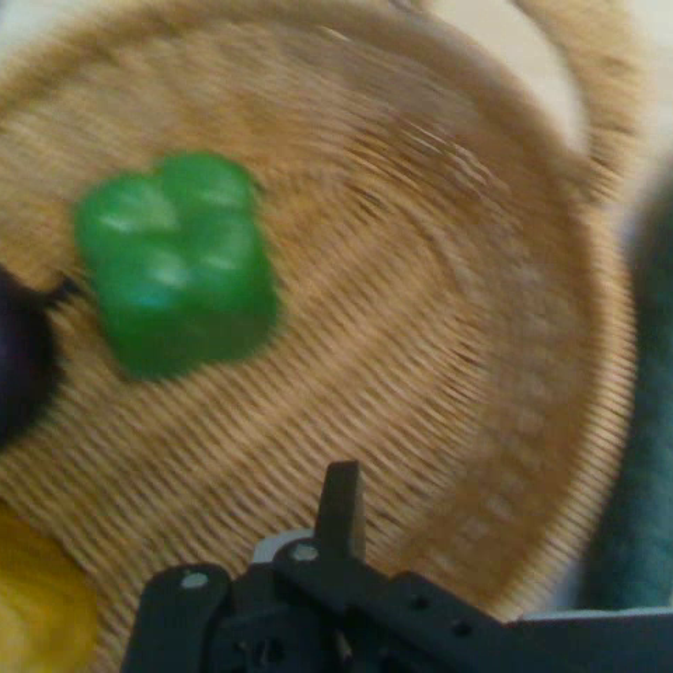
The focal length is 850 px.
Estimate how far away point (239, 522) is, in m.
0.328
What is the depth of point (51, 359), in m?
0.303
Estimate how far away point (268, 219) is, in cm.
34.5
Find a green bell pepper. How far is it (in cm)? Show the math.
Position in the image: (178, 264)
Edges: (90, 290), (264, 239)
Span in the image = sqrt((264 - 90)**2 + (290 - 239)**2) = 181 px
Actual span ~ 5.8 cm
Distance = focal length * actual span / span in the image = 850 * 5.8 / 181 = 27.2 cm
